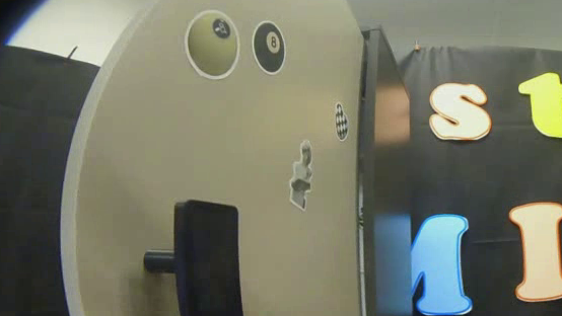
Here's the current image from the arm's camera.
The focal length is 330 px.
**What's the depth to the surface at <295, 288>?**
~22.7 cm

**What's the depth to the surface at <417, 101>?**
~86.3 cm

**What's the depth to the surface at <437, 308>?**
~58.2 cm

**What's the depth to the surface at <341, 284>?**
~29.3 cm

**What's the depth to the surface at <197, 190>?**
~17.1 cm

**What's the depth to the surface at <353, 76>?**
~40.3 cm

